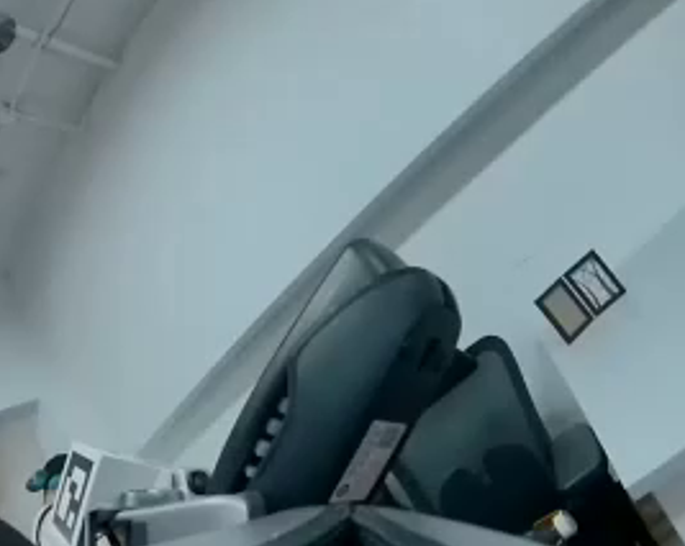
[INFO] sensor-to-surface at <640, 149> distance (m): 1.05
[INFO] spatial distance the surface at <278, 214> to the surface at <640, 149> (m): 1.24
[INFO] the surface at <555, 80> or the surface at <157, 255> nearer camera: surface at <555, 80>
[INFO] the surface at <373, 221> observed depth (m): 1.37
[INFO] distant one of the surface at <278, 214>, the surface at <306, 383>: surface at <278, 214>
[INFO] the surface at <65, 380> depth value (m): 1.93
